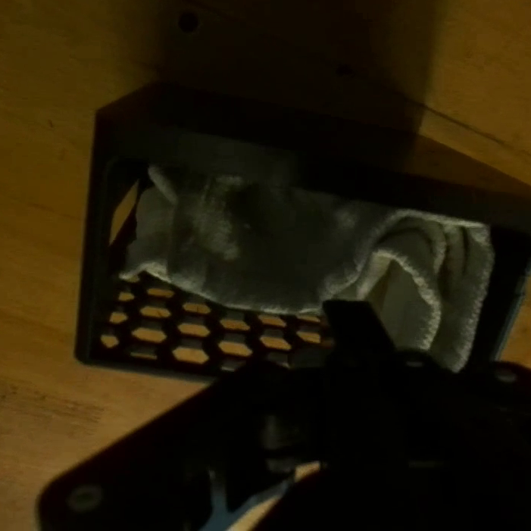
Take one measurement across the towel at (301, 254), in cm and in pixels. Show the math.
Physical span ≈ 12.6 cm
Edges: (135, 212), (482, 301)
Span in the image = √((482 − 135)² + (301 − 212)²) = 358 px
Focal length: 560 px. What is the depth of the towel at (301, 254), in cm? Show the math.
Depth = focal length × physical span ÷ span in the image = 560 × 12.6 ÷ 358 = 19.7 cm
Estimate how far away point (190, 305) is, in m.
0.221
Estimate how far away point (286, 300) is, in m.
0.203
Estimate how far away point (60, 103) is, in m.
0.274
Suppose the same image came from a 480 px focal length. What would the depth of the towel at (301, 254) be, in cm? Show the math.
Depth = focal length × physical span ÷ span in the image = 480 × 12.6 ÷ 358 = 16.9 cm
